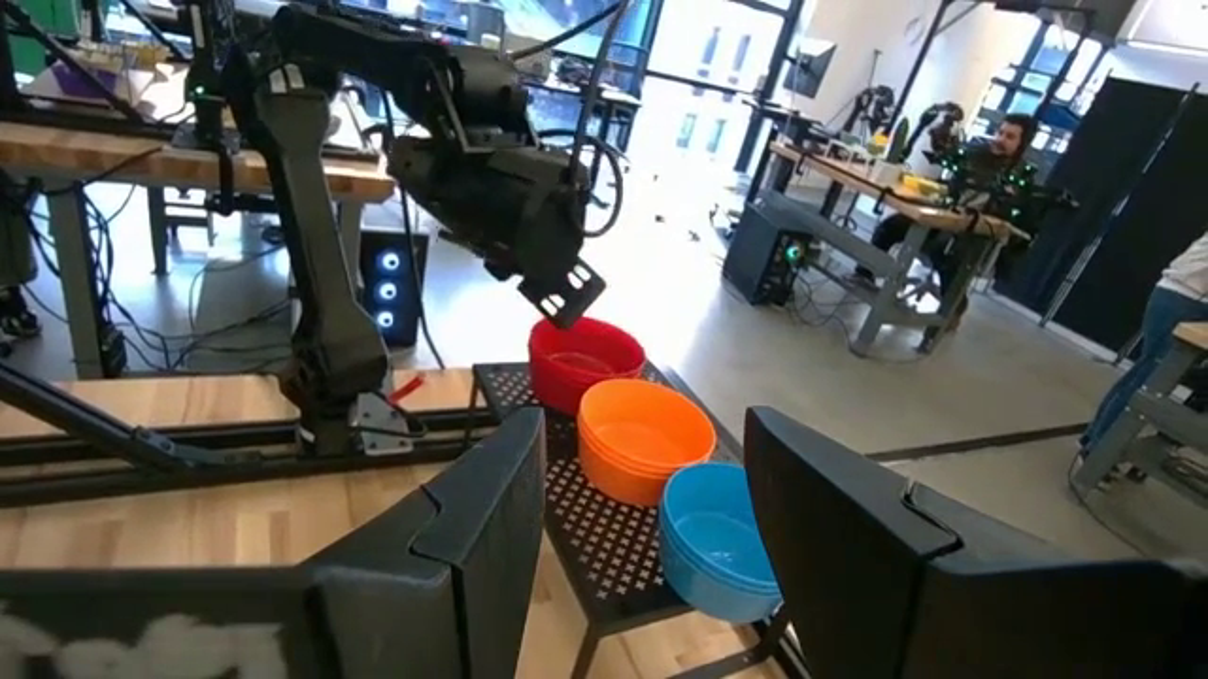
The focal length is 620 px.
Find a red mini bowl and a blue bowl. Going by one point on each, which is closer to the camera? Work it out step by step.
Red mini bowl: pixel (593, 351), depth: about 67.3 cm
Blue bowl: pixel (740, 606), depth: about 41.3 cm
Comparison: 41.3 < 67.3
Closer: blue bowl
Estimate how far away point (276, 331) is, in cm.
224.5
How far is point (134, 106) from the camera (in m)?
1.480
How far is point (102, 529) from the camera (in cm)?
52.9
